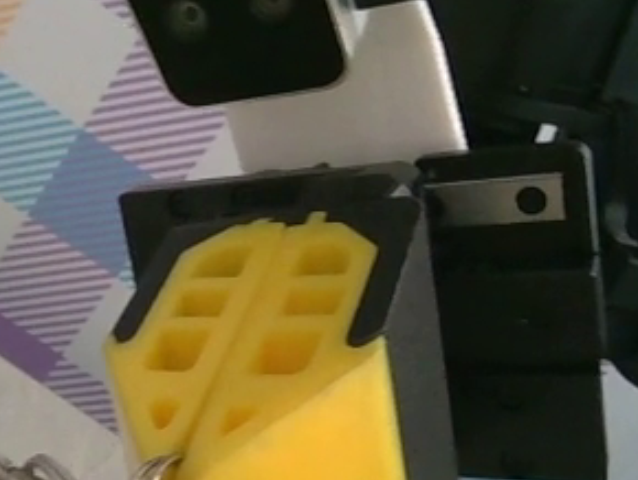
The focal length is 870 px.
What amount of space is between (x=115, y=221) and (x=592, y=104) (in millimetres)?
487

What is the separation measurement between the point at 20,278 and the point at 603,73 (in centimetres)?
55.3

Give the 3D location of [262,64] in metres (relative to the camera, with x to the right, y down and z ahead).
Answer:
(-0.012, -0.035, 0.174)

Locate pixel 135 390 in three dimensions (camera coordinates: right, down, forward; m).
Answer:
(-0.030, 0.024, 0.137)

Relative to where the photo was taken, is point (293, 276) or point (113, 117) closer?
point (293, 276)

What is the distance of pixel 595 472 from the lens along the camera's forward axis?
0.598 ft

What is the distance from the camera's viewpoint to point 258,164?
0.674 ft

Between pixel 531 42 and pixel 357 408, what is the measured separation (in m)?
0.137

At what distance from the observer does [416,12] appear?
0.180 metres

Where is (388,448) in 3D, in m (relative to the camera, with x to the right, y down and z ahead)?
(0.010, 0.031, 0.133)

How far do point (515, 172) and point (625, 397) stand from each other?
1.896ft

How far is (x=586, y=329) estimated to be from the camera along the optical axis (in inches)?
7.07

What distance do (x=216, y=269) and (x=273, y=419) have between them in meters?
0.046

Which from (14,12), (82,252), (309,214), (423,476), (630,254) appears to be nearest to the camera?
(423,476)

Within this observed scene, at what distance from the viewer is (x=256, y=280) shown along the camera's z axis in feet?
0.504

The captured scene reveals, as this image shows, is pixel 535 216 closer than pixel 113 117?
Yes

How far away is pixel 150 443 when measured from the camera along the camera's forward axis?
0.415 ft

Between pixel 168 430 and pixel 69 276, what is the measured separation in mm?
589

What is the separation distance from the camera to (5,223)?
67.4 cm

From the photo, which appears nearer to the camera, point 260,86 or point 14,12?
point 260,86

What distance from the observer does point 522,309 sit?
18.1cm

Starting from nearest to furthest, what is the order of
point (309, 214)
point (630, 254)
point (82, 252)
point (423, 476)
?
point (423, 476) < point (309, 214) < point (630, 254) < point (82, 252)

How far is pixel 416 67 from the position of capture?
0.612 ft
